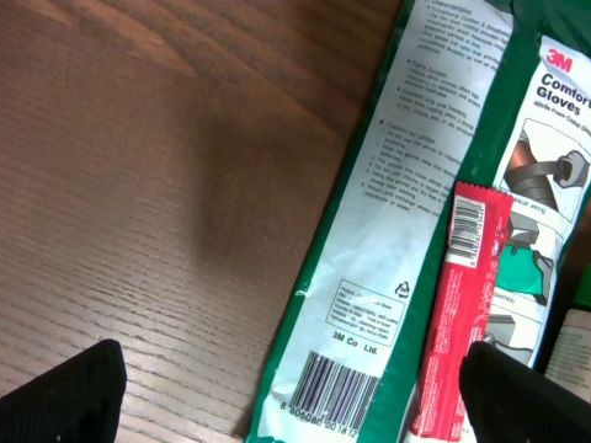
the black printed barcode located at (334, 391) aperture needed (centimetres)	4
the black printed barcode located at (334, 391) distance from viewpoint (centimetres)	19
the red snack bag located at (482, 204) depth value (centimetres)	20
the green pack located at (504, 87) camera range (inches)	8
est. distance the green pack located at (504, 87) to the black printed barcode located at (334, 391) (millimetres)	173
